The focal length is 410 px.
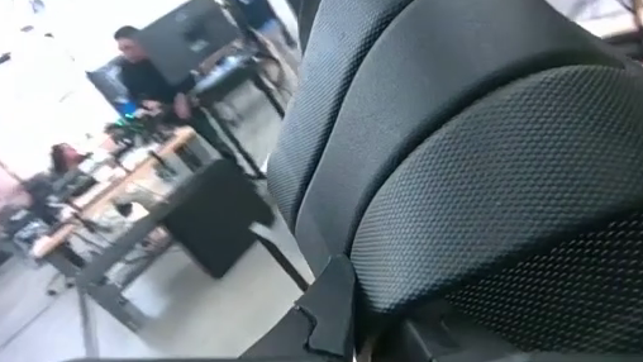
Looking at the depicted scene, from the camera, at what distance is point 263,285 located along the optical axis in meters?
2.370

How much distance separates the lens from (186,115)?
10.398 ft

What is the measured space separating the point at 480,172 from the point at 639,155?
2.7 cm

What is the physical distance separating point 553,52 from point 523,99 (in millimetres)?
15

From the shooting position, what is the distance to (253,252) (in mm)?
2740

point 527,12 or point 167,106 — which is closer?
point 527,12

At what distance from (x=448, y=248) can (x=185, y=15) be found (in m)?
3.317

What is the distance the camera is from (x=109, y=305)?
2793 millimetres

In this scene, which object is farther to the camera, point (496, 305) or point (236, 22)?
point (236, 22)

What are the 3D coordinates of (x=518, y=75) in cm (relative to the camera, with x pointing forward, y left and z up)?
(8.7, -4.1, 2.2)

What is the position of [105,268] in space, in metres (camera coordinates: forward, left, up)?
(2.690, 1.439, -0.587)

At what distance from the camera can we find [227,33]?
313.9 centimetres

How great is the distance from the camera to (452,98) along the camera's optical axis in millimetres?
90

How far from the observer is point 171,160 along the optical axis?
3.017m

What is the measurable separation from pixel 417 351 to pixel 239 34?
339.3 centimetres

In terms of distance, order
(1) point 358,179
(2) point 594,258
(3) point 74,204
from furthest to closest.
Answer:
1. (3) point 74,204
2. (1) point 358,179
3. (2) point 594,258

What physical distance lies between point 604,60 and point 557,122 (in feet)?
0.077

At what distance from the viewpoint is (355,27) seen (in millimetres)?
113

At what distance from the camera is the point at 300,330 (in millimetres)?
65

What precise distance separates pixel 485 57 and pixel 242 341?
2.194m

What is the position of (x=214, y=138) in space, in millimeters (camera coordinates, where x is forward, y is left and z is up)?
(3327, 862, 338)

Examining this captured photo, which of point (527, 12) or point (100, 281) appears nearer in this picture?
point (527, 12)

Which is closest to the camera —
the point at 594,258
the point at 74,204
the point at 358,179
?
the point at 594,258
